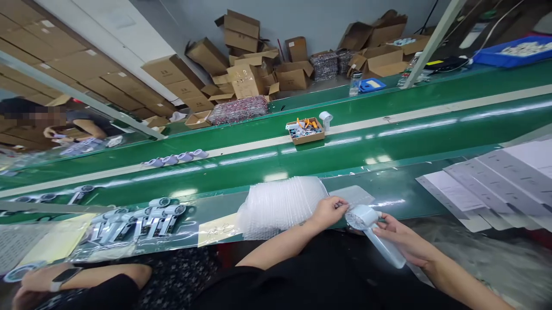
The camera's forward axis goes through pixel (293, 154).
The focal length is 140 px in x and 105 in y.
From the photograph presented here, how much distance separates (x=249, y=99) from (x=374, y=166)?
1148 millimetres

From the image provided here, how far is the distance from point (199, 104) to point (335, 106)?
2.913 m

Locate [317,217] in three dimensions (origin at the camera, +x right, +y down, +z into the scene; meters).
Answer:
(0.060, 0.212, 0.344)

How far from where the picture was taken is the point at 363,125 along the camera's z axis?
0.833 meters

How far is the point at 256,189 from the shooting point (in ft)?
1.956

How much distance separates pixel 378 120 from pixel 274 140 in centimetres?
67.8

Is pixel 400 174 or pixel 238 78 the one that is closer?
pixel 400 174

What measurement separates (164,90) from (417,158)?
3973 millimetres

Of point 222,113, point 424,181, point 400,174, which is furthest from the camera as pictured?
point 222,113

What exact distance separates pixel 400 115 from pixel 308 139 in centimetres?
59.3

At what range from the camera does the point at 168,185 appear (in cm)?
92.1

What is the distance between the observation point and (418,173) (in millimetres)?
602

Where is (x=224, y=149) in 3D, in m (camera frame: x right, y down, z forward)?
(-0.464, -0.043, 0.900)

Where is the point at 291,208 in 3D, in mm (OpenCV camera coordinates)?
(-11, 267, 503)

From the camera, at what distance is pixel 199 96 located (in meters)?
2.589

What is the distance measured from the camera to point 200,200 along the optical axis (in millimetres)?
703

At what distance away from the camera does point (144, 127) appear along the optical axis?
108.7cm

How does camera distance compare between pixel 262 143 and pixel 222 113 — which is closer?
pixel 262 143

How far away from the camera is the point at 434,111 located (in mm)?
792

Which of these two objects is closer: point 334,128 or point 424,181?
point 424,181

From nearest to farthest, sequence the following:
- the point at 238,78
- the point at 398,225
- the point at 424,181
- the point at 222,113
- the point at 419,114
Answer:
the point at 398,225 → the point at 424,181 → the point at 419,114 → the point at 222,113 → the point at 238,78

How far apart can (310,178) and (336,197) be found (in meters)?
0.242

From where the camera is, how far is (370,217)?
322mm
